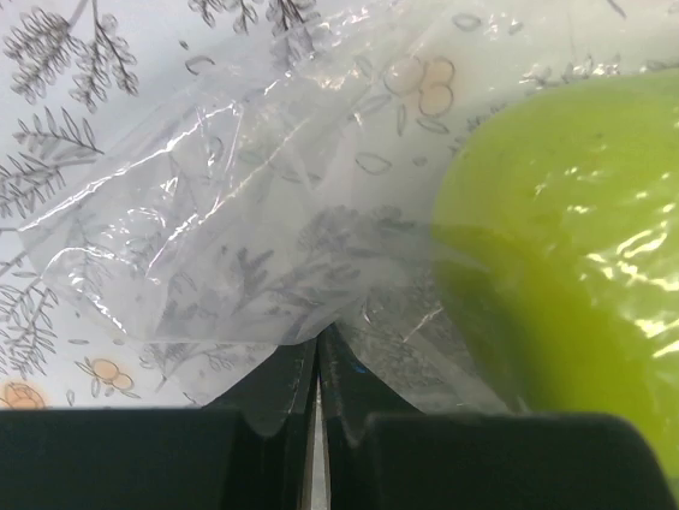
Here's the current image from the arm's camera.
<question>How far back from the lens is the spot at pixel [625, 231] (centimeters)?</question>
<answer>Approximately 8.2 cm</answer>
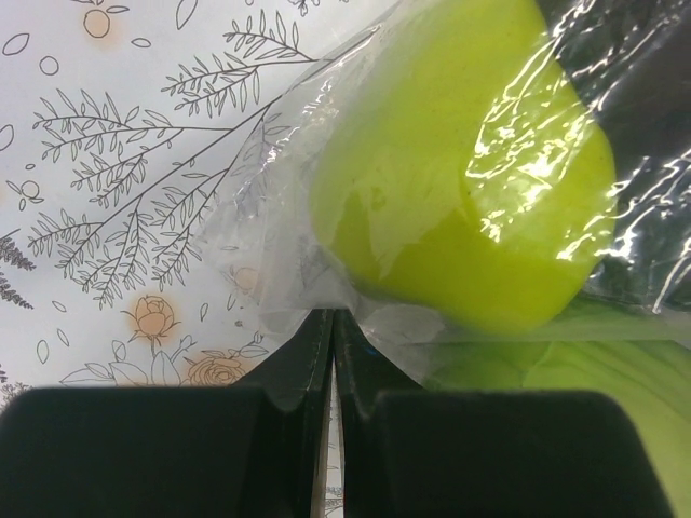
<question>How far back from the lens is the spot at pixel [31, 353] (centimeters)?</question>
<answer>Approximately 18.4 cm</answer>
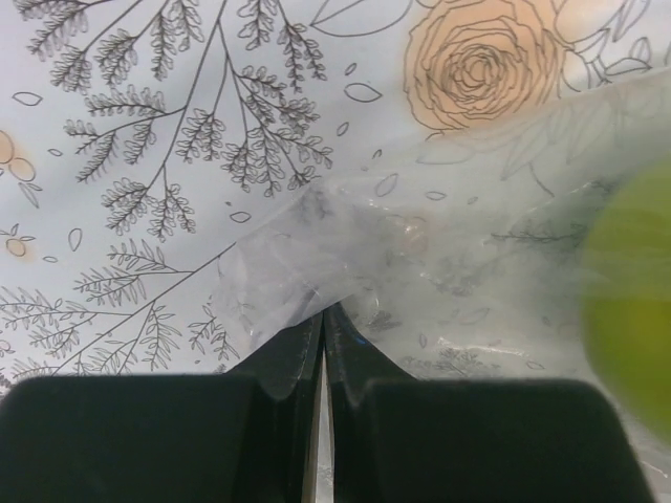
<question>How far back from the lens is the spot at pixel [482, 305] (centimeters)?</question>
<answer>Approximately 14.2 cm</answer>
